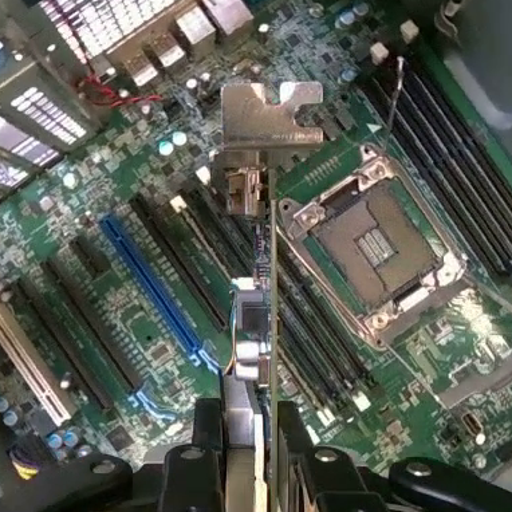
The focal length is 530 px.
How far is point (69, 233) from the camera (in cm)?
30.2
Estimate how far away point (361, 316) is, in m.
0.295
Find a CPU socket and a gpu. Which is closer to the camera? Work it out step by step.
CPU socket: pixel (369, 241), depth ≈ 29.5 cm
Gpu: pixel (251, 330), depth ≈ 14.7 cm
Compare the depths: 14.7 < 29.5
Closer: gpu
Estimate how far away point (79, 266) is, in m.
0.301
